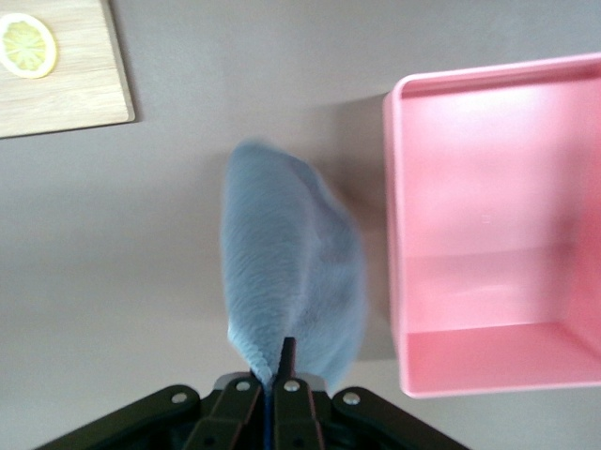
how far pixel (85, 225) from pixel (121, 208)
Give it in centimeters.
5.3

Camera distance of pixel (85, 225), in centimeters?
44.5

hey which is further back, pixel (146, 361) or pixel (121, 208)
pixel (146, 361)

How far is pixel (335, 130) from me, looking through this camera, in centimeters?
40.2

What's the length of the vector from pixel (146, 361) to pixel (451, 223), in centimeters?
44.7

